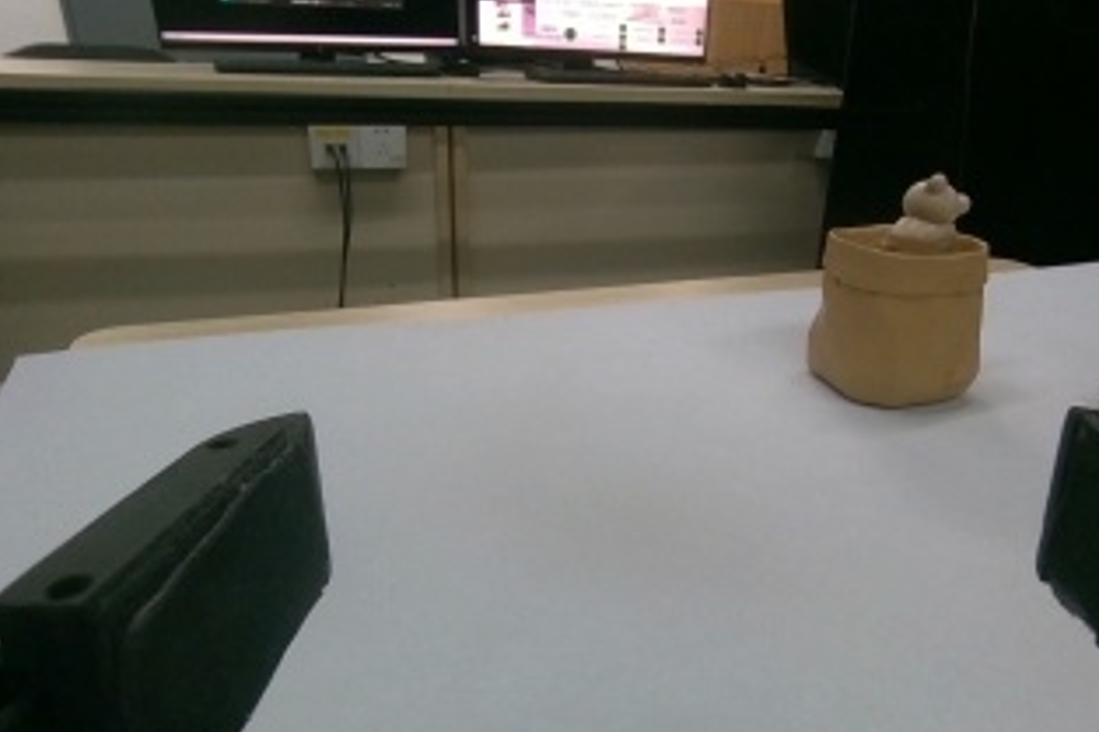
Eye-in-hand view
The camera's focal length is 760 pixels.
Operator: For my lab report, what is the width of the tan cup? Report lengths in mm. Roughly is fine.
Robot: Probably around 74 mm.
